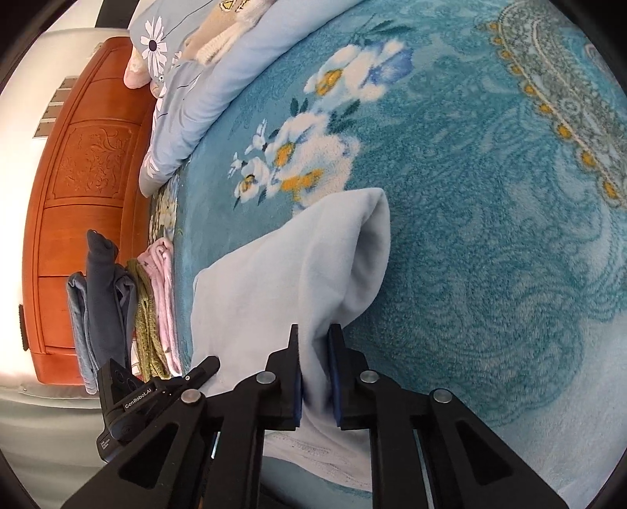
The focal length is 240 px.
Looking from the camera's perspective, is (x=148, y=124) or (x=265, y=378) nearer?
(x=265, y=378)

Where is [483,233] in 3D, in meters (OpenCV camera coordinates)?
(0.075, -0.015, 0.086)

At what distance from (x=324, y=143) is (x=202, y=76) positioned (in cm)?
34.4

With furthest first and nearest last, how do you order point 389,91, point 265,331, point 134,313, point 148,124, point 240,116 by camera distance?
point 148,124, point 134,313, point 240,116, point 265,331, point 389,91

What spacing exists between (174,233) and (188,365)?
0.913ft

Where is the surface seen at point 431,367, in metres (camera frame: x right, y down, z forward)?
(0.059, 0.049, 0.102)

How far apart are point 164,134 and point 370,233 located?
0.489m

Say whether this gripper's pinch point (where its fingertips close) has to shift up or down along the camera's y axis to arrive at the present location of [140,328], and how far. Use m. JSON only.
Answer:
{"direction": "down", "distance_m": 0.087}

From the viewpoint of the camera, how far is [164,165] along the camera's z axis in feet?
1.380

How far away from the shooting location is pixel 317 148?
0.165 meters

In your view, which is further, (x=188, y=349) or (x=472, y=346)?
(x=188, y=349)

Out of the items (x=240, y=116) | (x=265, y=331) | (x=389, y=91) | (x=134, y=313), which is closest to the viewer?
(x=389, y=91)

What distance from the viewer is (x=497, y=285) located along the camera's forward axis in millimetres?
80

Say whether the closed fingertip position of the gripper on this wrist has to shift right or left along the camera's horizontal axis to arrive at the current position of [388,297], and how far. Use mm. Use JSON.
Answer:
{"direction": "right", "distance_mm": 39}

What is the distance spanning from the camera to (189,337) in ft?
1.243

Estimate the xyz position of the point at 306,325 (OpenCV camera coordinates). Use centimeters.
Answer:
(-0.3, 2.5, 10.5)

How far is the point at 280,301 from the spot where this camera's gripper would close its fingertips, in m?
0.039

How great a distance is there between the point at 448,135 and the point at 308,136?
0.114 meters

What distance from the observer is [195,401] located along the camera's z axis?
0.063m

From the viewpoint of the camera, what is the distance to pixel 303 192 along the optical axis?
17.5 cm

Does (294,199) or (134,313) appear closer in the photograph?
(294,199)

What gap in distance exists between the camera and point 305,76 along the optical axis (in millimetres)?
175

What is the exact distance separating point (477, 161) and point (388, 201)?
54 mm

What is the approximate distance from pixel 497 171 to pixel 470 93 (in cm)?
4.8

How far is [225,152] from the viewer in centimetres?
28.8

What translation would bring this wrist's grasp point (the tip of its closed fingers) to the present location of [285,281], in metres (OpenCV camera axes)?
(-0.019, -0.028, 0.024)

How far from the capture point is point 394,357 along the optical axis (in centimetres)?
11.7
